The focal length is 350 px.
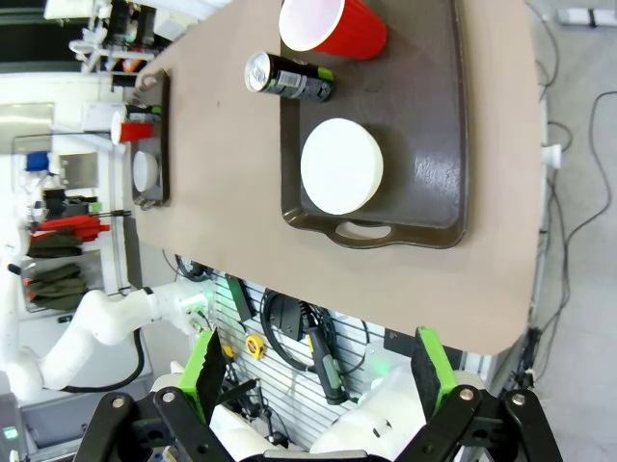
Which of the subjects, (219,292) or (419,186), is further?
(219,292)

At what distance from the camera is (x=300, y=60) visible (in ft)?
1.620

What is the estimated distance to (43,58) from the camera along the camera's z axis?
2804mm

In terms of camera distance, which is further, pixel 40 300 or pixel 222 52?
pixel 40 300

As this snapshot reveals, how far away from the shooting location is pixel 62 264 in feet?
11.826

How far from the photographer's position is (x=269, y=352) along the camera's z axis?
906mm

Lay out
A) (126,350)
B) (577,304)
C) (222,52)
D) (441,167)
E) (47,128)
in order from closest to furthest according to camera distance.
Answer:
(441,167), (222,52), (577,304), (47,128), (126,350)

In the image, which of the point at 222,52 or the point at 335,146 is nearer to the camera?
the point at 335,146

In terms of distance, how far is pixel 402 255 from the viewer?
42.4cm

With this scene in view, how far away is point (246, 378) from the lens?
1.021m

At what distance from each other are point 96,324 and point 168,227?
343mm

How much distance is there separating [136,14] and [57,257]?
293.9 cm

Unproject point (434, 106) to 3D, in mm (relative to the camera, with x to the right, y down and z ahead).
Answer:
(143, -151, 363)

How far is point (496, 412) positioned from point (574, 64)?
4.236 ft

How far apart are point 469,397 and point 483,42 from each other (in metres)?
0.368

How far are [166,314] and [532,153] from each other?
3.383 ft

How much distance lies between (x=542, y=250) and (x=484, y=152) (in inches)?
37.41

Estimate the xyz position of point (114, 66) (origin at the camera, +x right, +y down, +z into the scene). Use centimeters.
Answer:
(-196.7, -173.1, 284.5)

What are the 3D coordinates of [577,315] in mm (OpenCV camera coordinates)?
(950, 273, 954)

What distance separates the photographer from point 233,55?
2.038 feet

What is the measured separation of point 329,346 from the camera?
72.5 cm

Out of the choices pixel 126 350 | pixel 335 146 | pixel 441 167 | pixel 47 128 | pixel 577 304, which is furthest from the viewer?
pixel 126 350

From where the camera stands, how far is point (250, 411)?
39.83 inches
